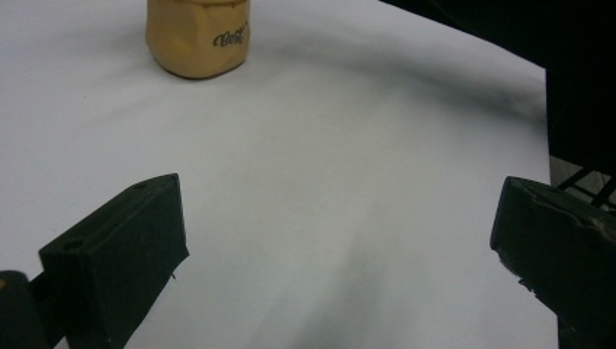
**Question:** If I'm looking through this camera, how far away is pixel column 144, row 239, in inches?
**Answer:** 2.8in

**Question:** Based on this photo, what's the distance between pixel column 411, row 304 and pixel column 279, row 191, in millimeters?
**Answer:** 97mm

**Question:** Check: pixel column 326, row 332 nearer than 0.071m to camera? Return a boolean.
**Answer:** False

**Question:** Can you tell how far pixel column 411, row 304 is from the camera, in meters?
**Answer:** 0.161m

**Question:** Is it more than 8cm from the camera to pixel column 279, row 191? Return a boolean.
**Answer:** True

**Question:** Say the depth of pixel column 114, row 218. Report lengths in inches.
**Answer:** 2.6in

